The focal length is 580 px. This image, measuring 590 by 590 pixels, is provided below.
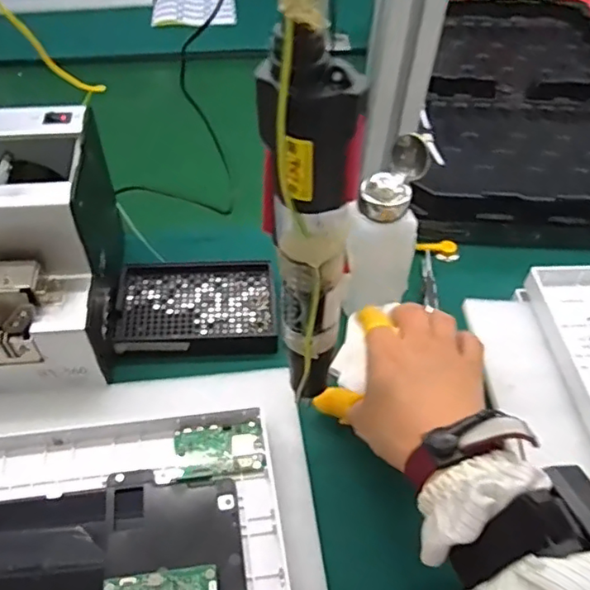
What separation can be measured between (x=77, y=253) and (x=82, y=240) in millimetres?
13

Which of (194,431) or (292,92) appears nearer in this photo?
(292,92)

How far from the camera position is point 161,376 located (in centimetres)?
47.5

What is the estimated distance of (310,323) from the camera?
0.315 meters

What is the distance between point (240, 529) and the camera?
14.88 inches

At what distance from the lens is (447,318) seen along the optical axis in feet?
1.403

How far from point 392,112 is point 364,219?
0.087 metres

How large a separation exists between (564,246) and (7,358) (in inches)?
20.81

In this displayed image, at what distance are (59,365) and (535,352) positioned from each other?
37.1 centimetres

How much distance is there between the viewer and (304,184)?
0.821ft

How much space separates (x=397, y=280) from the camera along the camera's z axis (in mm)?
505

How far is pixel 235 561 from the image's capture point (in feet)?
1.192

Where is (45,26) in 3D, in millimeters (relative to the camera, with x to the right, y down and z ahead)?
(-387, -410, 936)

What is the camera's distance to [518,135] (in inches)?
27.95

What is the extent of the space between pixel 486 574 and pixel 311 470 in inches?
6.17

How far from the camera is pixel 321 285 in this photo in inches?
11.79

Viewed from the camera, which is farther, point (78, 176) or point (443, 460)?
point (78, 176)

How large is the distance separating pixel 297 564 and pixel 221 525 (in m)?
0.058

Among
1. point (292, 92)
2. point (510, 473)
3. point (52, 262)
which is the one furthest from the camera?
point (52, 262)

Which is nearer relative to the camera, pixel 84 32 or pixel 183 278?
pixel 183 278

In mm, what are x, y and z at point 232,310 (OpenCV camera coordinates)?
(-56, 16, 512)

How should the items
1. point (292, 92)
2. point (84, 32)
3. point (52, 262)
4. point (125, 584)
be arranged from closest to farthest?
1. point (292, 92)
2. point (125, 584)
3. point (52, 262)
4. point (84, 32)

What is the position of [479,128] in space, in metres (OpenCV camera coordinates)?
(0.217, -0.192, 0.718)
